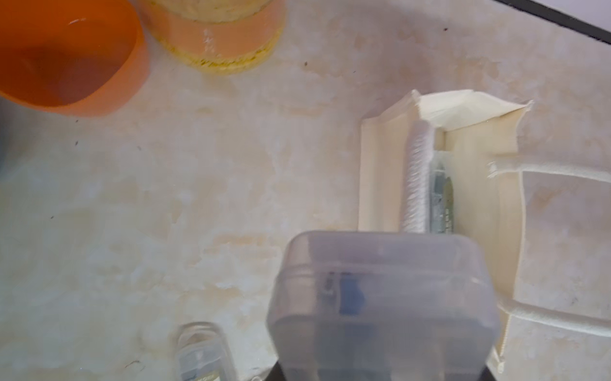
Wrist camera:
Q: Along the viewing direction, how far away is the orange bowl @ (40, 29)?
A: Estimated at 13.2 inches.
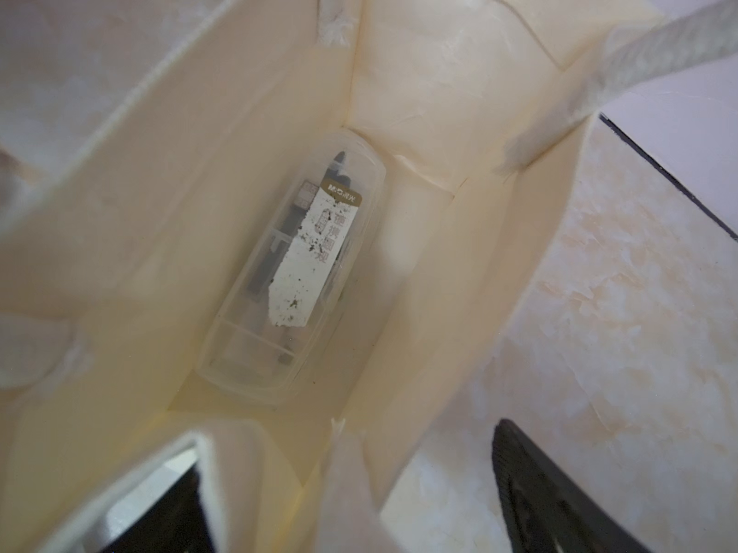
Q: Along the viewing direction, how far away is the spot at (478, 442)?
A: Estimated at 8.6 inches.
